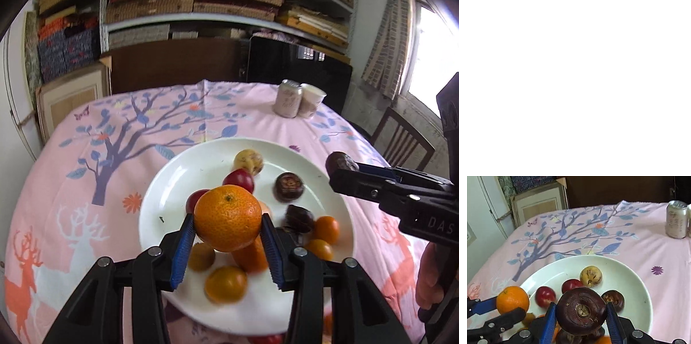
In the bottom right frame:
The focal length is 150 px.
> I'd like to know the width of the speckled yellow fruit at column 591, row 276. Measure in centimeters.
About 4.0 cm.
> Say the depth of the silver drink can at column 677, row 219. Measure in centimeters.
About 29.6 cm.
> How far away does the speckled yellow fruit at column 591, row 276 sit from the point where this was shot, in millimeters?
About 258 mm.
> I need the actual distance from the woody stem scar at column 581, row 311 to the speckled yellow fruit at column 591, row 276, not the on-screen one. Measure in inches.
About 5.9 in.
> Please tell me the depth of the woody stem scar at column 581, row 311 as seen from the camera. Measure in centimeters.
About 11.0 cm.
